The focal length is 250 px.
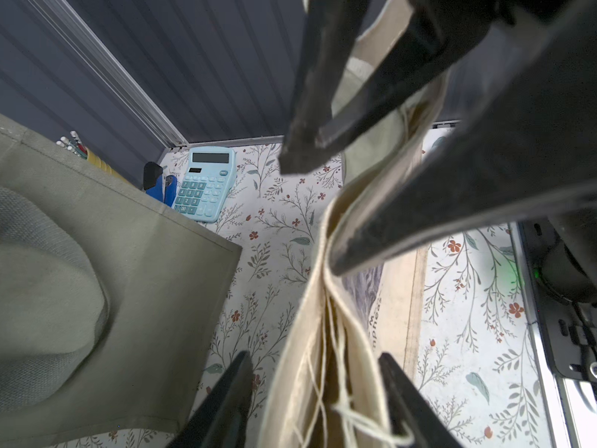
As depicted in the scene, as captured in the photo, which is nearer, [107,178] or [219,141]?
[107,178]

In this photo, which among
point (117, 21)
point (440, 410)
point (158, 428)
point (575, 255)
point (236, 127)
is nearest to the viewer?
point (575, 255)

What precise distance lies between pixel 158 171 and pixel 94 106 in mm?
167

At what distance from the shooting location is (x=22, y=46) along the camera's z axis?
43.6cm

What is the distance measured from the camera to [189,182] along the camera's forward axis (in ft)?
1.761

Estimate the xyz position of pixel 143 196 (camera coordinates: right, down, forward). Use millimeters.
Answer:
(-181, -30, 307)

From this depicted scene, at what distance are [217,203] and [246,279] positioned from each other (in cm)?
16.2

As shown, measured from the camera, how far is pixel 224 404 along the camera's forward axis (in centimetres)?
6.9

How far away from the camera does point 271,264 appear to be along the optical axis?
16.16 inches

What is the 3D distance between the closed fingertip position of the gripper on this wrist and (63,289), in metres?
0.255

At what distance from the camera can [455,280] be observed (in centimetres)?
31.2

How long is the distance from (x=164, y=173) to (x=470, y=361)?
66.4 cm

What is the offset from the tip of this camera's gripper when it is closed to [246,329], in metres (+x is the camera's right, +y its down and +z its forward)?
(-0.082, 0.094, 0.278)

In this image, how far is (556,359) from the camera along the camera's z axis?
0.241 meters

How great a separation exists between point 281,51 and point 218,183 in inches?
10.02

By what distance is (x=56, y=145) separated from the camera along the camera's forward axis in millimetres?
238

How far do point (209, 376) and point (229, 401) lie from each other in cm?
34.1

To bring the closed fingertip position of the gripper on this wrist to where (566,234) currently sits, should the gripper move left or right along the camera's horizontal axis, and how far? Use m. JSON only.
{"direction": "right", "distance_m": 0.227}

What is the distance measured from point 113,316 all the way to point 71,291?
0.053 metres

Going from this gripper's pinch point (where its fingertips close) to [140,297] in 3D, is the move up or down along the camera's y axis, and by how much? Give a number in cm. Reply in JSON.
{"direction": "down", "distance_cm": 2.9}

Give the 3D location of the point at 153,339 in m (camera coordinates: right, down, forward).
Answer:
(-0.174, 0.131, 0.316)

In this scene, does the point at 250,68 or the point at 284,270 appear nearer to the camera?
the point at 284,270

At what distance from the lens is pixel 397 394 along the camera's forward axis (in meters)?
0.068

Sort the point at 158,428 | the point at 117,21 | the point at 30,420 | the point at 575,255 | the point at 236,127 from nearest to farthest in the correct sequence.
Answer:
the point at 575,255
the point at 30,420
the point at 158,428
the point at 117,21
the point at 236,127

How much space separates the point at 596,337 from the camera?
0.236 metres

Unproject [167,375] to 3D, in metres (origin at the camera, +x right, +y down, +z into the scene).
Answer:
(-0.166, 0.182, 0.332)

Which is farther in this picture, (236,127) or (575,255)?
(236,127)
